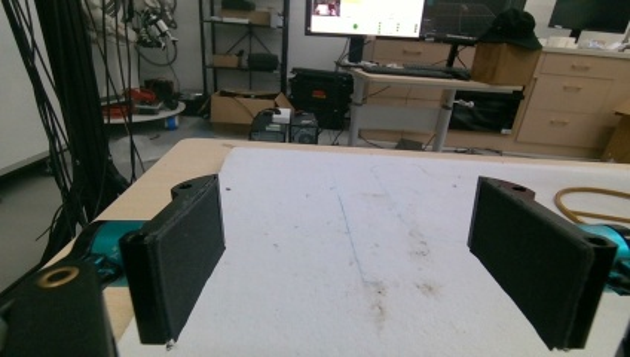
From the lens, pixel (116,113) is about 2.4m away.
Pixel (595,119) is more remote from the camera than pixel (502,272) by 2.6m.
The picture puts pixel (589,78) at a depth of 2.5m.
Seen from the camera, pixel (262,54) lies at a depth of 2.8m.
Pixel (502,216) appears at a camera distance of 0.1m.
